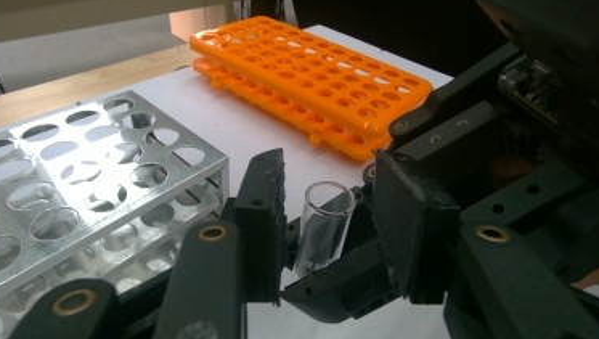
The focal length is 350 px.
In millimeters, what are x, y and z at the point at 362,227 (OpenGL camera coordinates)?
(25, -23, -138)

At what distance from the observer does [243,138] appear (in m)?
0.33

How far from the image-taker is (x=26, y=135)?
0.19 meters

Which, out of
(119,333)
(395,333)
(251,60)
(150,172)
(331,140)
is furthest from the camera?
(251,60)

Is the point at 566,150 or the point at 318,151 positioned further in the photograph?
the point at 318,151

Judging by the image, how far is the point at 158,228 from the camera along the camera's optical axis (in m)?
0.19

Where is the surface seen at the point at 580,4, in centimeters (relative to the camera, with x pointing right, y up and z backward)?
(6.2, 3.6, -7.8)

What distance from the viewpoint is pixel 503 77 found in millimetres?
116

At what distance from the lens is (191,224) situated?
0.687ft

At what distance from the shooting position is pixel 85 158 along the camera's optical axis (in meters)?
0.18

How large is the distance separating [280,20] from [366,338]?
1502mm

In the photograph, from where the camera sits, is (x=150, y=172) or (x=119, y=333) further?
(x=150, y=172)

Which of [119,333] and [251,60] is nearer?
[119,333]

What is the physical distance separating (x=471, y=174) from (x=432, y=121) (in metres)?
0.02

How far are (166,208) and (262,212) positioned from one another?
0.14m

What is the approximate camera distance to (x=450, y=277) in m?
0.07

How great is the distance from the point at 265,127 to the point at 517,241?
0.992ft

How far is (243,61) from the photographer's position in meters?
0.35

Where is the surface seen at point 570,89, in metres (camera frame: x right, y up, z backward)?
(0.079, 0.023, -0.103)

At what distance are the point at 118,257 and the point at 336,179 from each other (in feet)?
0.60

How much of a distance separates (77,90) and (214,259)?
0.43 m

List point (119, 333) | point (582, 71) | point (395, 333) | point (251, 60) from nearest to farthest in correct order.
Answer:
point (119, 333), point (582, 71), point (395, 333), point (251, 60)

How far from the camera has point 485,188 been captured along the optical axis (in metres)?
0.13
